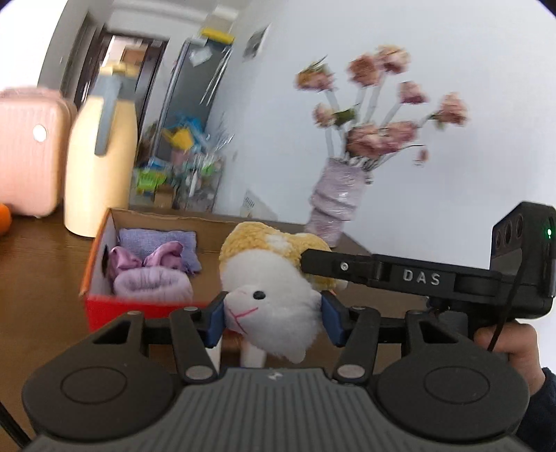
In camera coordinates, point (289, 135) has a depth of 1.3 m.
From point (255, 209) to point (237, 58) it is 1.8 m.
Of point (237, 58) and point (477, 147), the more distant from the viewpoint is point (237, 58).
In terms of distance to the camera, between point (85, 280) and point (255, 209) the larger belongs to point (255, 209).
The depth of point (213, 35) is 2.4 m.
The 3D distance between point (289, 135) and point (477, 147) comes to 1.0 m.
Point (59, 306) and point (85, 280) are 0.1 m apart.
